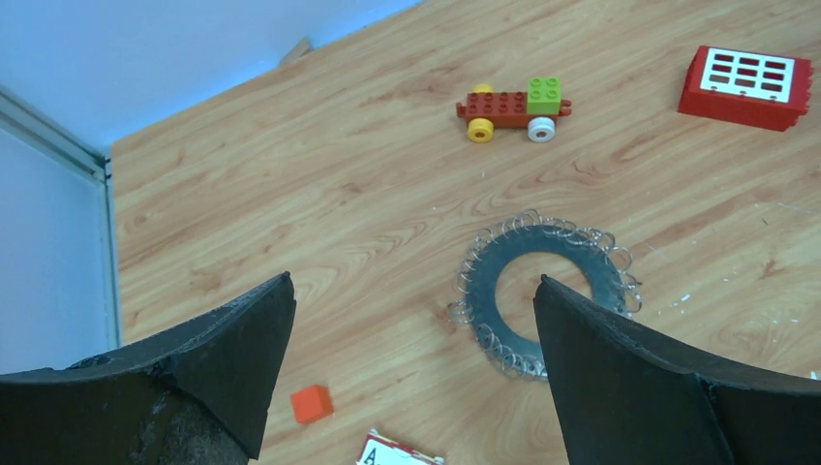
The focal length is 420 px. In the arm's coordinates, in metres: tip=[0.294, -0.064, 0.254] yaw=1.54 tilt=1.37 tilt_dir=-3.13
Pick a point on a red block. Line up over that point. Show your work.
Red block: at (744, 86)
Spot straight below the gripper: (472, 383)
Offset right in the picture ≈ 0.276 m
Offset up in the picture ≈ 0.258 m
Picture right, in the arm's axes = (cos(yaw), sin(yaw)) = (cos(1.54), sin(1.54)) = (0.031, 1.000)
Picture up, in the arm's axes = (-sin(yaw), cos(yaw)) = (-1.000, 0.031)
Move = offset right × picture right + offset up × picture up = 0.276 × (0.031, 1.000) + 0.258 × (-1.000, 0.031) = (-0.249, 0.284) m
Target = tip + move = (0.294, -0.064) + (-0.249, 0.284) = (0.045, 0.220) m
Length of the move = √((-0.249)² + 0.284²) = 0.378 m
Already lined up (within 0.02 m)? 0.378 ≥ 0.02, so no
